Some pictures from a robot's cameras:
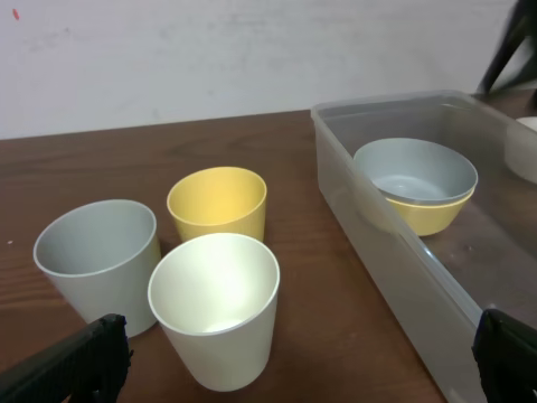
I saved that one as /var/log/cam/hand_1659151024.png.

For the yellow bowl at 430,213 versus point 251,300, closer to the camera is point 251,300.
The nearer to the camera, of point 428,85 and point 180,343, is point 180,343.
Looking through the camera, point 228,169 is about 31 centimetres away.
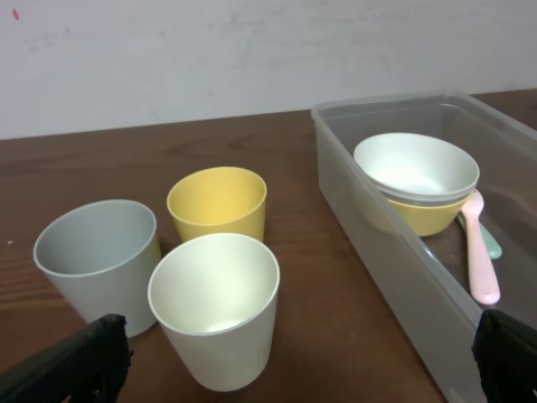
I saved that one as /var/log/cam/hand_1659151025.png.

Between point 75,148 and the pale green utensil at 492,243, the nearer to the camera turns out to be the pale green utensil at 492,243.
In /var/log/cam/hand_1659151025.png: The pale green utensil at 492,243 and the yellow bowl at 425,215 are 8 centimetres apart.
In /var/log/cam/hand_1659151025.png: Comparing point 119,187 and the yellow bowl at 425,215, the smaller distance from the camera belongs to the yellow bowl at 425,215.
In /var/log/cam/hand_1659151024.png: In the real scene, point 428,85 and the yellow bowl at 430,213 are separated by 40 centimetres, point to point.
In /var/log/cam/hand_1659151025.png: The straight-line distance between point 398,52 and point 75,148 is 51 centimetres.
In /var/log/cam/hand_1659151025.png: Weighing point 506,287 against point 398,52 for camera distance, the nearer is point 506,287.
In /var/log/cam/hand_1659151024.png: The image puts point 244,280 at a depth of 26 centimetres.
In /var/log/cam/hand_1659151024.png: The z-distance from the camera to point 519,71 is 25 centimetres.
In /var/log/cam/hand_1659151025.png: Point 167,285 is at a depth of 23 centimetres.
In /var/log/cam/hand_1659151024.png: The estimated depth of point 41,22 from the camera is 48 centimetres.
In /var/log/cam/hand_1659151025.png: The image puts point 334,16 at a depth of 53 centimetres.
